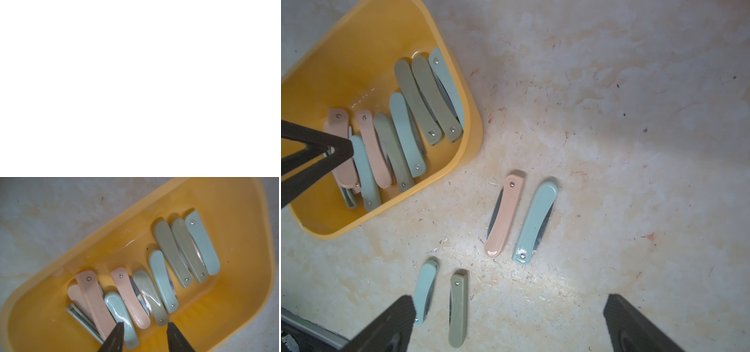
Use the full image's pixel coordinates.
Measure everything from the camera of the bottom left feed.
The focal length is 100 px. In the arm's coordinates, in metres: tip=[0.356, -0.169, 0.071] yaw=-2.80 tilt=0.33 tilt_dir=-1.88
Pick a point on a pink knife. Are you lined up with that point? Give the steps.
Pink knife: pixel (133, 302)
Spot straight below the gripper: (135, 299)
Gap right in the picture ≈ -0.004 m
Gap up in the picture ≈ -0.004 m
Picture right, in the arm's axes = (cos(yaw), sin(yaw)) = (cos(-2.80), sin(-2.80)) = (-0.942, -0.335)
Picture up, in the arm's axes = (-sin(yaw), cos(yaw)) = (0.335, -0.942)
Move = gap right · picture right + gap up · picture up = -0.004 · (-0.942, -0.335) + (-0.004) · (0.335, -0.942) = (0.002, 0.005) m
New position = tip + move = (0.356, -0.169) + (0.002, 0.005) = (0.358, -0.164) m
Distance to move = √(0.002² + 0.005²) = 0.005 m
Lined up (within 0.02 m)? 0.005 < 0.02, so yes
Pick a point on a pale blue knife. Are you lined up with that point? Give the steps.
Pale blue knife: pixel (120, 316)
Spot straight below the gripper: (135, 299)
Gap right in the picture ≈ -0.021 m
Gap up in the picture ≈ -0.020 m
Picture right, in the arm's axes = (cos(yaw), sin(yaw)) = (cos(-2.80), sin(-2.80)) = (-0.942, -0.335)
Picture up, in the arm's axes = (-sin(yaw), cos(yaw)) = (0.335, -0.942)
Move = gap right · picture right + gap up · picture up = -0.021 · (-0.942, -0.335) + (-0.020) · (0.335, -0.942) = (0.013, 0.026) m
New position = tip + move = (0.356, -0.169) + (0.013, 0.026) = (0.369, -0.143) m
Distance to move = √(0.013² + 0.026²) = 0.029 m
Lined up (within 0.02 m)? 0.029 ≥ 0.02, so no
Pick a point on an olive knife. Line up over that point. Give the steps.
Olive knife: pixel (152, 298)
Spot straight below the gripper: (135, 299)
Gap right in the picture ≈ 0.025 m
Gap up in the picture ≈ 0.001 m
Picture right, in the arm's axes = (cos(yaw), sin(yaw)) = (cos(-2.80), sin(-2.80)) = (-0.942, -0.335)
Picture up, in the arm's axes = (-sin(yaw), cos(yaw)) = (0.335, -0.942)
Move = gap right · picture right + gap up · picture up = 0.025 · (-0.942, -0.335) + 0.001 · (0.335, -0.942) = (-0.023, -0.009) m
New position = tip + move = (0.356, -0.169) + (-0.023, -0.009) = (0.333, -0.178) m
Distance to move = √((-0.023)² + (-0.009)²) = 0.025 m
Lined up already (within 0.02 m)? 0.025 ≥ 0.02, so no
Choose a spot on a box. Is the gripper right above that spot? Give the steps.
Box: pixel (226, 207)
Spot straight below the gripper: (135, 299)
Gap right in the picture ≈ 0.094 m
Gap up in the picture ≈ 0.107 m
Picture right, in the arm's axes = (cos(yaw), sin(yaw)) = (cos(-2.80), sin(-2.80)) = (-0.942, -0.335)
Picture up, in the arm's axes = (-sin(yaw), cos(yaw)) = (0.335, -0.942)
Move = gap right · picture right + gap up · picture up = 0.094 · (-0.942, -0.335) + 0.107 · (0.335, -0.942) = (-0.053, -0.132) m
New position = tip + move = (0.356, -0.169) + (-0.053, -0.132) = (0.303, -0.301) m
Distance to move = √((-0.053)² + (-0.132)²) = 0.142 m
Lined up (within 0.02 m)? 0.142 ≥ 0.02, so no
